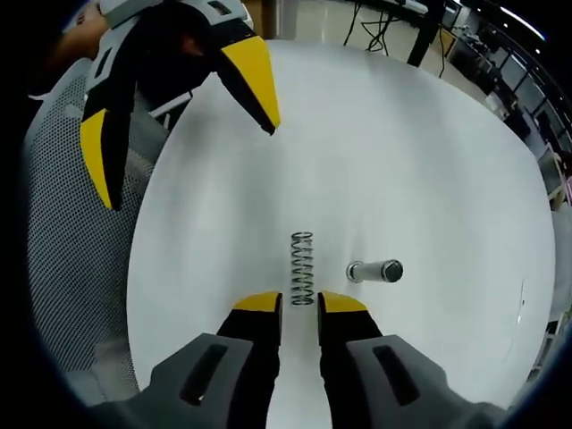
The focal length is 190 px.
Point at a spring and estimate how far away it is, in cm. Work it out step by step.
Location: (300, 250)
Opposite edges: (302, 231), (302, 305)
Size in the image = 305 − 231 = 74 px
Actual size ≈ 5.4 cm
Distance = focal length × actual size ÷ size in the image = 190 × 5.4 ÷ 74 = 13.9 cm
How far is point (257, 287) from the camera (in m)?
0.128
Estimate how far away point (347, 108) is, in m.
0.187
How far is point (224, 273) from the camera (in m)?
0.131
